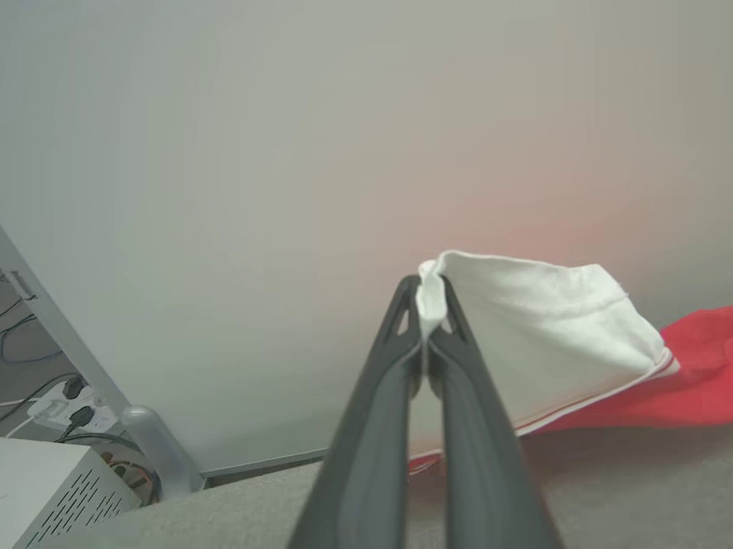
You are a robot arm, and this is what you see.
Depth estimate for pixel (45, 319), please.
38 cm

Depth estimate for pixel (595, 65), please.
28 cm

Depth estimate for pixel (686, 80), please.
28 cm

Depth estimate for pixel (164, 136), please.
30 cm

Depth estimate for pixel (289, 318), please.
40 cm

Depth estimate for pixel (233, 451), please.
52 cm

